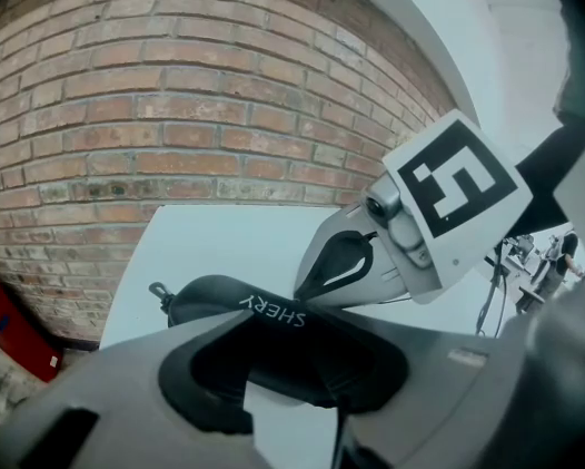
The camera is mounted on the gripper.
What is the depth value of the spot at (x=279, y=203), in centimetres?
Roughly 46.3 cm.
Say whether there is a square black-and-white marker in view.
Yes, there is a square black-and-white marker on the right side.
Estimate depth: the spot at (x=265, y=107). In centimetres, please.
Roughly 31.9 cm.
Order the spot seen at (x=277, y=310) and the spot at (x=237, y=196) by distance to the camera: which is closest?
The spot seen at (x=277, y=310).
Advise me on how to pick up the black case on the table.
Grip it gently around its middle.
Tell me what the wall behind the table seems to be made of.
The wall seems to be made of reddish-brown bricks.
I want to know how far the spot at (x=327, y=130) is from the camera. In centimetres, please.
Roughly 41.3 cm.
